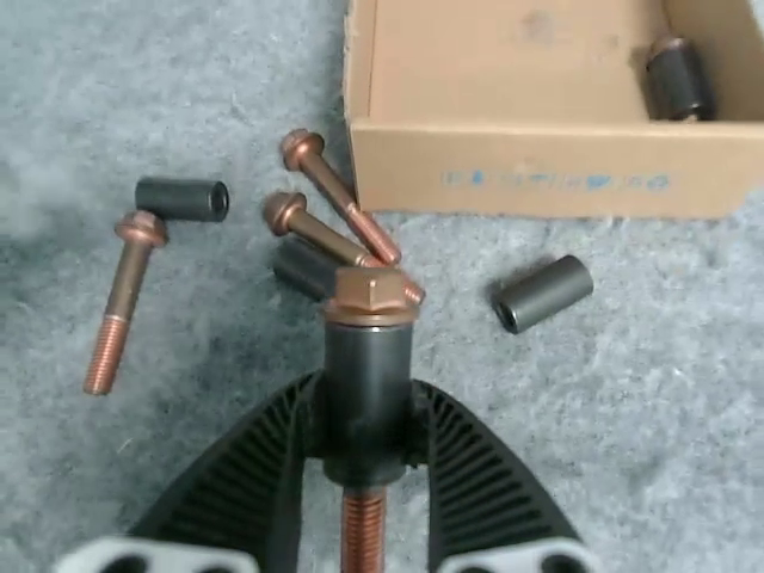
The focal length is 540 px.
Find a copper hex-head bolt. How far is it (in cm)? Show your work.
Position in the image: (141, 229)
Opposite edges: (109, 392), (145, 211)
Size in pixels = √((145 - 109)² + (392 - 211)²) = 185 px
True size ≈ 7.3 cm
Distance = focal length × true size / size in pixels = 540 × 7.3 / 185 = 21.3 cm
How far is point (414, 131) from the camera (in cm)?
18.0
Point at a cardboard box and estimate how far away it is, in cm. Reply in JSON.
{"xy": [490, 106], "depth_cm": 25.1}
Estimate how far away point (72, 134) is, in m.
0.260
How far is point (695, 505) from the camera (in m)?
0.175
